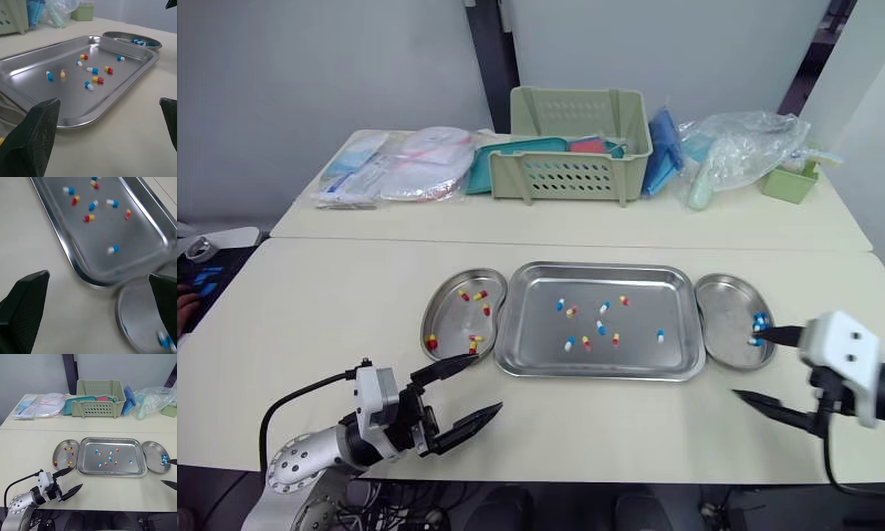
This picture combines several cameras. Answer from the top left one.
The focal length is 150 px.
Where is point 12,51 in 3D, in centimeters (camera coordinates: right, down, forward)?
(-17.6, -8.6, 34.5)

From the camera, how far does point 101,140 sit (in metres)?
0.15

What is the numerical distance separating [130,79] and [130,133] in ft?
0.29

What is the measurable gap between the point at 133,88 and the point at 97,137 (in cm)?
11.9

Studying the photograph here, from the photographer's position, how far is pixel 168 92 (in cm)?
23.4

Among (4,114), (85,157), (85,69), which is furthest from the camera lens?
(85,69)

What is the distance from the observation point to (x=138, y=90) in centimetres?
23.4

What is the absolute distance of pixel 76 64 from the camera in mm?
307

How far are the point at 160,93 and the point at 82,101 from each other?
12.8 cm

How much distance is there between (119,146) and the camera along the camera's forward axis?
147 mm

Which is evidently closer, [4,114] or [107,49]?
[4,114]

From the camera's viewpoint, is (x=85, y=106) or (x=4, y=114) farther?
(x=85, y=106)

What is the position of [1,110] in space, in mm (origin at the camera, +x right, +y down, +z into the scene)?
(-96, 25, 166)

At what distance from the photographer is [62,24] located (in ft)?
1.82

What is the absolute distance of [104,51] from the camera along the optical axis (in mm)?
387

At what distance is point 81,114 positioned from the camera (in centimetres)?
18.4

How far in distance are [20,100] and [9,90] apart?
0.03 m

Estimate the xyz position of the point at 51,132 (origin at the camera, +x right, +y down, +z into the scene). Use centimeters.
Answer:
(-2.1, 2.5, 8.3)

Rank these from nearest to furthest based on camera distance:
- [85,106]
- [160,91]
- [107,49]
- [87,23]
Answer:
[85,106]
[160,91]
[107,49]
[87,23]

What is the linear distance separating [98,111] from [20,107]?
0.08 meters

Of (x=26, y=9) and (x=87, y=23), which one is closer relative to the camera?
(x=26, y=9)

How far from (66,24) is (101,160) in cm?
55.5

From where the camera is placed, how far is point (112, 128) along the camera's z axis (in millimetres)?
166
